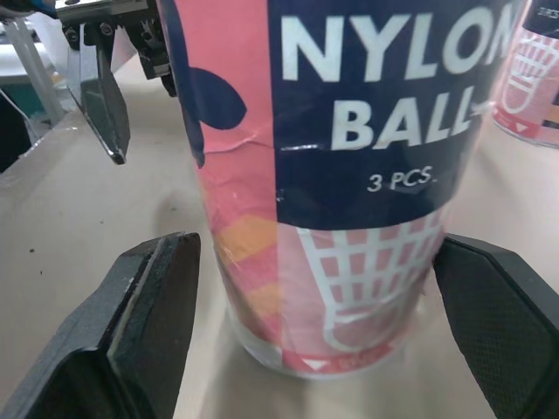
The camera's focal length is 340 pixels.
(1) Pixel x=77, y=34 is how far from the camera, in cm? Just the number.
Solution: 14
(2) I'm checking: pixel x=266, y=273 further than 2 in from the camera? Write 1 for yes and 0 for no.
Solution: 1
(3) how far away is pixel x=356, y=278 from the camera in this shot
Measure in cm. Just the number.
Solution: 7
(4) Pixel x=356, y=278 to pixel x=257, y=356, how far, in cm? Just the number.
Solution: 4
